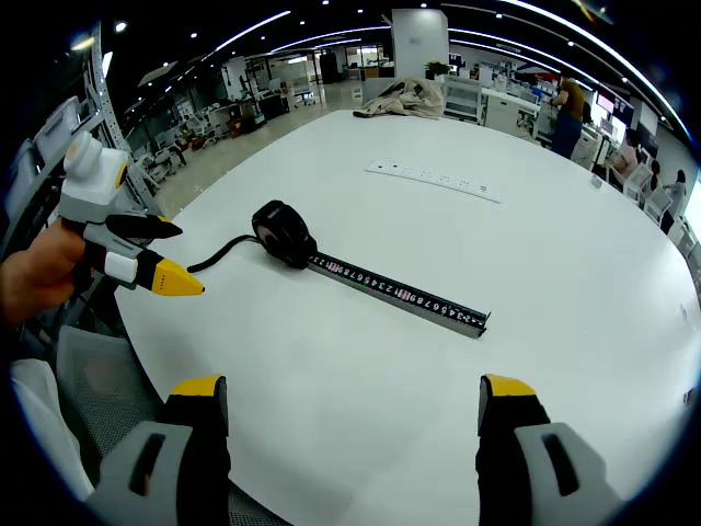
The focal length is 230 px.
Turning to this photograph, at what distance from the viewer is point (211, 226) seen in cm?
43.0

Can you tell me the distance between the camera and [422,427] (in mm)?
182

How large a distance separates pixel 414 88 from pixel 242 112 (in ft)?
14.60

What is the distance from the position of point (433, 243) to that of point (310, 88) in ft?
20.89

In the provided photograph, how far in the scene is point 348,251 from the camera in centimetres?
33.2

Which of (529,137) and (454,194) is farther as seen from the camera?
(529,137)

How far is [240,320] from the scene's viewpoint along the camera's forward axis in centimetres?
27.8

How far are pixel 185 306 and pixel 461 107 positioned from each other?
10.344ft

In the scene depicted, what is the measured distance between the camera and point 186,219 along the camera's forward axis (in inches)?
18.63

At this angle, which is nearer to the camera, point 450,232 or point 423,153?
point 450,232

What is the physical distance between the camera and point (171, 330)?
27.6cm

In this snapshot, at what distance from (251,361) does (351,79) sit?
22.689 ft

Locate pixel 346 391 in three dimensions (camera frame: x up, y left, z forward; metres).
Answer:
(-0.124, 0.008, 0.214)

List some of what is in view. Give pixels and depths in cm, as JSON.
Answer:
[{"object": "blade", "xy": [400, 294], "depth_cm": 26.9}, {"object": "case", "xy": [282, 232], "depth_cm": 27.7}]

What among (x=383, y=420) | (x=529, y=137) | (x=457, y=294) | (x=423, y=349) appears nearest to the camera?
(x=383, y=420)

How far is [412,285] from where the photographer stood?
287 mm

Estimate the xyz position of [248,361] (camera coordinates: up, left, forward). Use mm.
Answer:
(-109, 128, 242)

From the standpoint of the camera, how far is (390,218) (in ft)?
1.21
